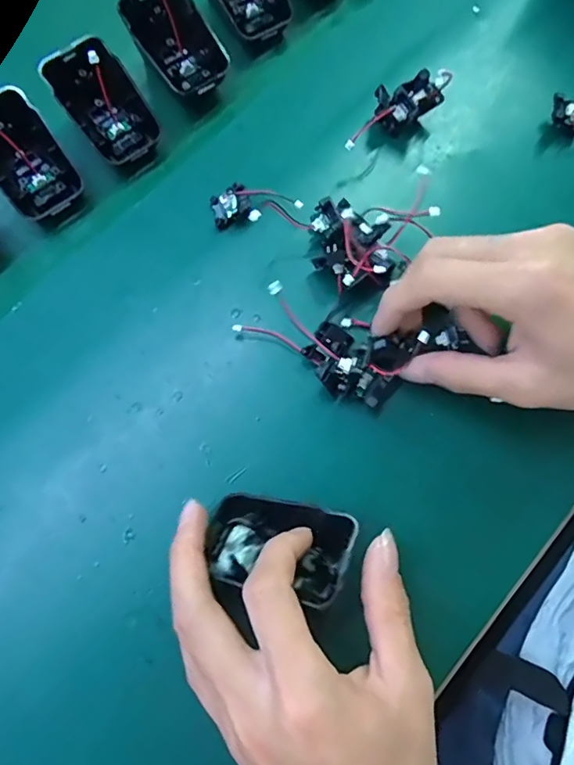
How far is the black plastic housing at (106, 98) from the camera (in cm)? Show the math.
Edge pixels: (66, 47), (147, 168)
Actual size ≈ 9.0 cm
Apparent size = √((147 − 66)² + (168 − 47)²) = 146 px
Focal length ≈ 520 px
Depth = focal length × actual size / apparent size = 520 × 9.0 / 146 = 32.1 cm
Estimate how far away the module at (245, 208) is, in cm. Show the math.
Edge pixels: (210, 208), (304, 204)
Actual size ≈ 5.6 cm
Apparent size = √((304 − 210)² + (208 − 204)²) = 94 px
Depth = focal length × actual size / apparent size = 520 × 5.6 / 94 = 31.0 cm
